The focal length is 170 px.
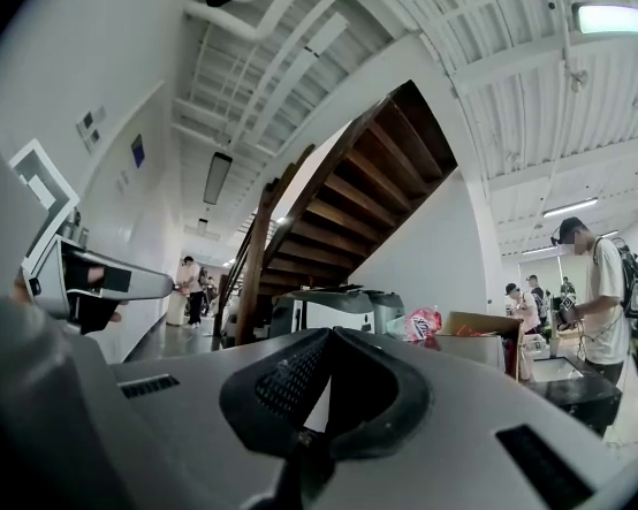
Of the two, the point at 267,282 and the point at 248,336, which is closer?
the point at 248,336

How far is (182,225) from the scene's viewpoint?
441.4 cm

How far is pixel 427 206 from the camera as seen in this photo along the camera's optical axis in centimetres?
193.7

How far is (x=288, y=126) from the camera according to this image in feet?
5.29

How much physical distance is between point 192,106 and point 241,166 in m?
1.22

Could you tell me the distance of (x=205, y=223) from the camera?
3.75 m

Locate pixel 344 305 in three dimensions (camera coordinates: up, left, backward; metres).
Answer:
(-0.320, -0.160, -1.073)

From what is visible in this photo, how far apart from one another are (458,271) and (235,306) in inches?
109.28

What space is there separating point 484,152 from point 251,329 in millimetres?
3363

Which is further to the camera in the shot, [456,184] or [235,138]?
[456,184]

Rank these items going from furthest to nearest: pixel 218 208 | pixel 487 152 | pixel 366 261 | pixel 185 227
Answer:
pixel 185 227, pixel 218 208, pixel 366 261, pixel 487 152

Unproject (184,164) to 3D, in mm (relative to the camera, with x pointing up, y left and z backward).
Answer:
(1377, 2157, -2191)

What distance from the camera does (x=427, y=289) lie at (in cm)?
182.2

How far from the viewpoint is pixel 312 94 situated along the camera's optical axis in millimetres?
1246

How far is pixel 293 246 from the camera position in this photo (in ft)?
6.62

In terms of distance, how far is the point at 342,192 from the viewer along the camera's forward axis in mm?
1576

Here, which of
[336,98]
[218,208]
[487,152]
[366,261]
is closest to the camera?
[336,98]

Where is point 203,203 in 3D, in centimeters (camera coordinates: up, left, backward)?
(106.9, 252.4, -333.2)

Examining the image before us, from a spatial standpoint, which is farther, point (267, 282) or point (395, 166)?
point (267, 282)

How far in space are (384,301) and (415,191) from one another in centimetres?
138.0

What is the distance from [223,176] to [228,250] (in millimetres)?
4246

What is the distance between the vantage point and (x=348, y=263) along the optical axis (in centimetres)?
258.0

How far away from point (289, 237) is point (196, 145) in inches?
72.71
